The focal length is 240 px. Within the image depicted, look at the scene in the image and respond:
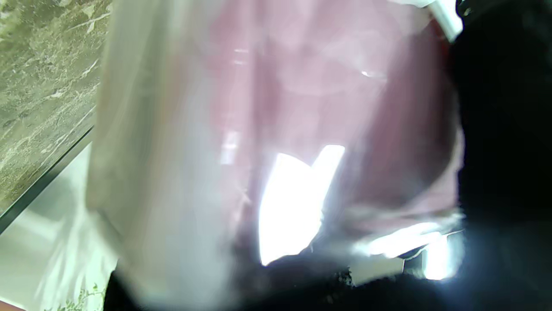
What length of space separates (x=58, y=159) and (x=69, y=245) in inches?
7.33

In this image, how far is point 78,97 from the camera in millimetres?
322

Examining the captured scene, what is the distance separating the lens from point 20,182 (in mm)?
353

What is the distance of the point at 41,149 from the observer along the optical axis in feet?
1.108

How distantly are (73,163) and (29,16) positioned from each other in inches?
16.84

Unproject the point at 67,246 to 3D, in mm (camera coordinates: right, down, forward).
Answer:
(-406, 187, 470)

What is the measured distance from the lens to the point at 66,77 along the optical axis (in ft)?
0.870

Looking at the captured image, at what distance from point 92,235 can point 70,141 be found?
21.2 cm

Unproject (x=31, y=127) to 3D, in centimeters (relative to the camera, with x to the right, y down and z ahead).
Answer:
(-28.1, -3.2, 27.6)

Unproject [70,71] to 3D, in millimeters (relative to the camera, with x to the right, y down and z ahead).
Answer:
(-224, -93, 264)

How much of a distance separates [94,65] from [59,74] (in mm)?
55

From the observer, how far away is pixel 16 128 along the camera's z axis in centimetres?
25.2

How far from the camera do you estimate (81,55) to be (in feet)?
0.858

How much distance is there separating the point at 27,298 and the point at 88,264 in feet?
0.331

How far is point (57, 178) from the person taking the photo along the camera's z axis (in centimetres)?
48.2

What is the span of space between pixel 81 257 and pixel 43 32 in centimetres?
46.8

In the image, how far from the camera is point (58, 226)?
468 millimetres

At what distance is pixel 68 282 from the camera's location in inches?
18.14
